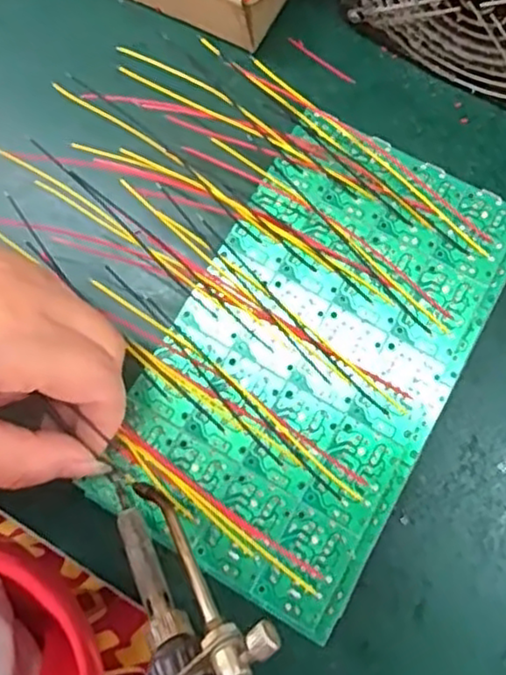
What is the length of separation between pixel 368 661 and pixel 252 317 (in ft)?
0.537

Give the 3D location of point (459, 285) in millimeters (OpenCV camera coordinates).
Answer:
(83, -21, 259)

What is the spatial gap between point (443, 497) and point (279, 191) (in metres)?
0.163

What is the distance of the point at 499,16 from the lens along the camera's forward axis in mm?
274

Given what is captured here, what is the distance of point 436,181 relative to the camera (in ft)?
0.874

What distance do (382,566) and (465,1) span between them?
262 millimetres

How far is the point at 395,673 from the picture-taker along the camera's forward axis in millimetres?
313

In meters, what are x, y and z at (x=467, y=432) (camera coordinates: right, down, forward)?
(0.104, 0.045, 0.322)

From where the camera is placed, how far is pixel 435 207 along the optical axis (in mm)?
266

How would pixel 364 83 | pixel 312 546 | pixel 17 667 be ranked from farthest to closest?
pixel 364 83 → pixel 17 667 → pixel 312 546

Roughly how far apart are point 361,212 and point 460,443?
4.98 inches

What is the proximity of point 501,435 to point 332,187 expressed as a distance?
14.7 centimetres

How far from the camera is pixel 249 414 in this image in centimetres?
26.8

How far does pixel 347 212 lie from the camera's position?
27.2 centimetres

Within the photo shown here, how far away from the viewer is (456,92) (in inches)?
13.60

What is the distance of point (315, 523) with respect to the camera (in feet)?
0.845

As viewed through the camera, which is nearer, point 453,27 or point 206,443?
point 206,443

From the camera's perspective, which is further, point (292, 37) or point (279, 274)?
point (292, 37)

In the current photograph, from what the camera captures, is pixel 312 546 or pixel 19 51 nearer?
pixel 312 546

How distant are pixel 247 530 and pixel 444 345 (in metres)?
0.100

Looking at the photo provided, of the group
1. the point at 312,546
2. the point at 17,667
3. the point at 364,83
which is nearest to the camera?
the point at 312,546

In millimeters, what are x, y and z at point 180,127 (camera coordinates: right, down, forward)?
(-31, -92, 290)

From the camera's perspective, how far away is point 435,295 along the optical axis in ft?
0.857
